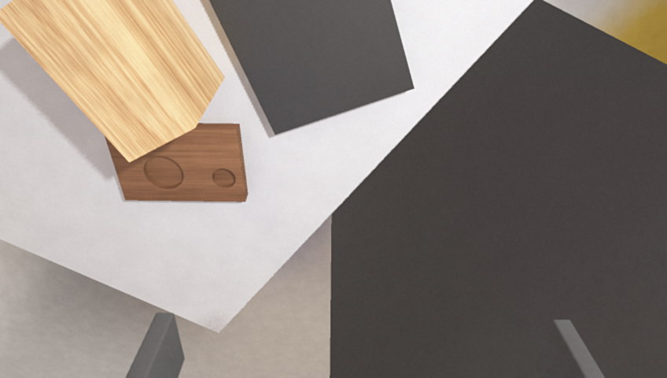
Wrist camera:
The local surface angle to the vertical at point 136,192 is 90 degrees.
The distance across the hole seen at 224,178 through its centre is 2.7 centimetres.
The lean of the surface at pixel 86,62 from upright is 90 degrees.
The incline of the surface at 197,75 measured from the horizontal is 90 degrees.
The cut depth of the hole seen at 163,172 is 0.8 centimetres.
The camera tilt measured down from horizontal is 55 degrees.
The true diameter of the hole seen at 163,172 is 4.6 centimetres.
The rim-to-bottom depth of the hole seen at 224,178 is 0.9 centimetres.
